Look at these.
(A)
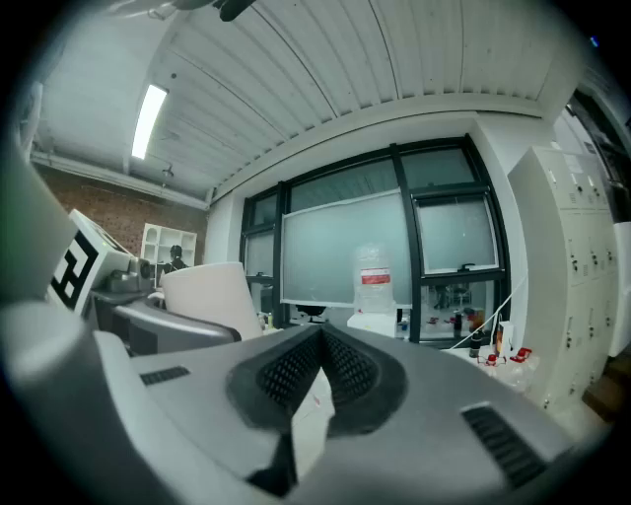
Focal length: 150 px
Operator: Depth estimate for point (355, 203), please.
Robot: 1.63 m
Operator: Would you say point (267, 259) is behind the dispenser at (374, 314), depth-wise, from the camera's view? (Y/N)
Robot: Y
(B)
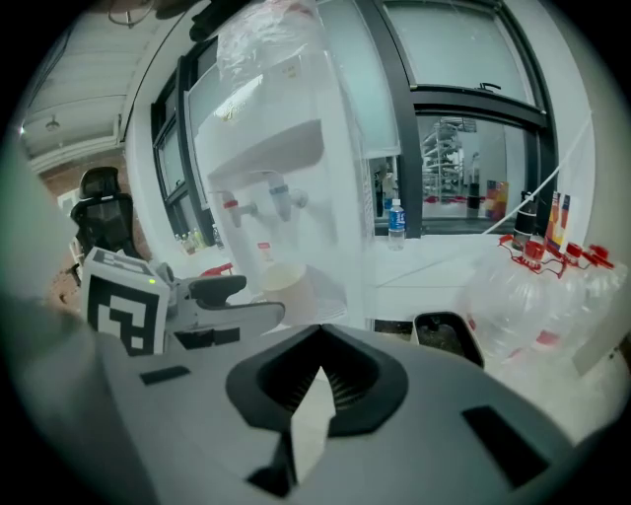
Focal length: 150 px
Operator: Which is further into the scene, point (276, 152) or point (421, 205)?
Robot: point (421, 205)
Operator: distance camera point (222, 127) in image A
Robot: 1.30 m
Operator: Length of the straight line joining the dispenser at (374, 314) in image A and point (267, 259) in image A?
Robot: 1.77 m
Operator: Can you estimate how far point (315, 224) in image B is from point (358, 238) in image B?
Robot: 0.07 m
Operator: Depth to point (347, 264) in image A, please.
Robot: 1.62 m
